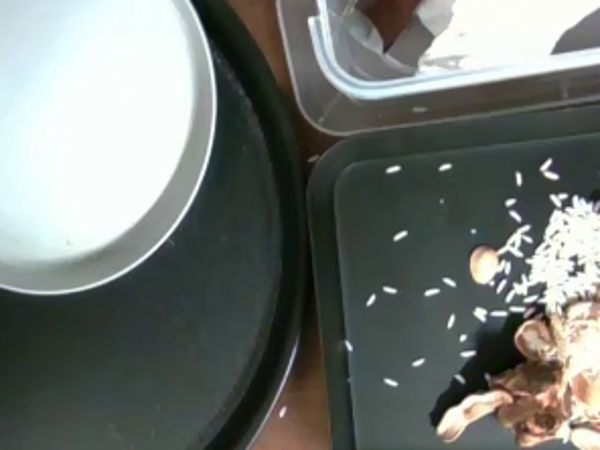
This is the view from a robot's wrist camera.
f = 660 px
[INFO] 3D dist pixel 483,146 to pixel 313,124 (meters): 0.078
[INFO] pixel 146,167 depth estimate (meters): 0.334
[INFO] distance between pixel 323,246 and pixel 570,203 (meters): 0.112
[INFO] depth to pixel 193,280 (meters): 0.336
